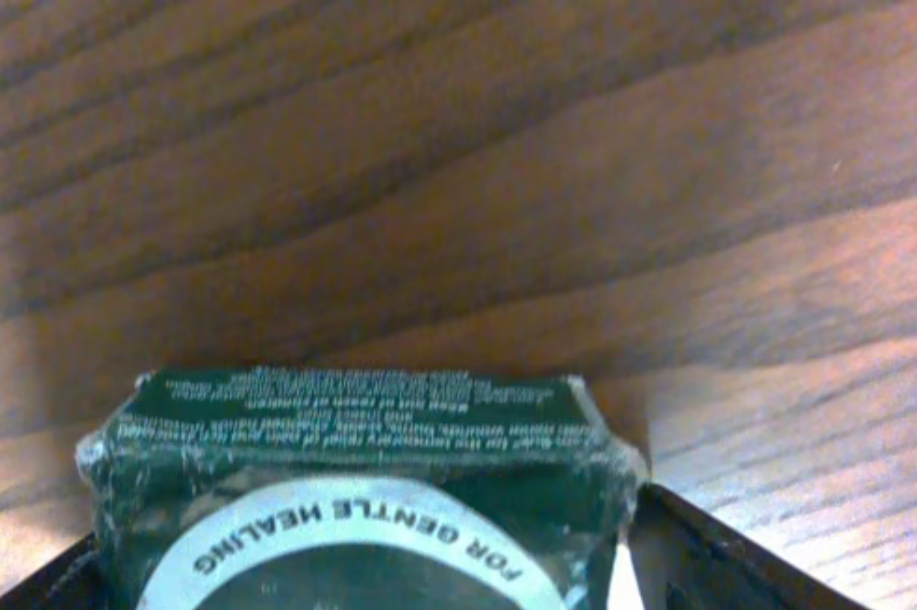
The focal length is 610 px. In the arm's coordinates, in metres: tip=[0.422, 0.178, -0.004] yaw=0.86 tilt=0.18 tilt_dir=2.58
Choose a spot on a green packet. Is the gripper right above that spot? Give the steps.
Green packet: at (363, 519)
Going straight down, the gripper lands at: (380, 538)
Gap right in the image ≈ -0.001 m
Gap up in the image ≈ 0.021 m
Image right, in the arm's axes = (cos(yaw), sin(yaw)) = (cos(0.86), sin(0.86)) = (0.652, 0.758)
Image up, in the arm's axes = (-sin(yaw), cos(yaw)) = (-0.758, 0.652)
Move = gap right × image right + gap up × image up = -0.001 × (0.652, 0.758) + 0.021 × (-0.758, 0.652) = (-0.017, 0.013) m
Target = tip + move = (0.422, 0.178) + (-0.017, 0.013) = (0.405, 0.191) m
Length of the move = √((-0.017)² + 0.013²) = 0.021 m
Lined up (within 0.02 m)? 0.021 ≥ 0.02, so no
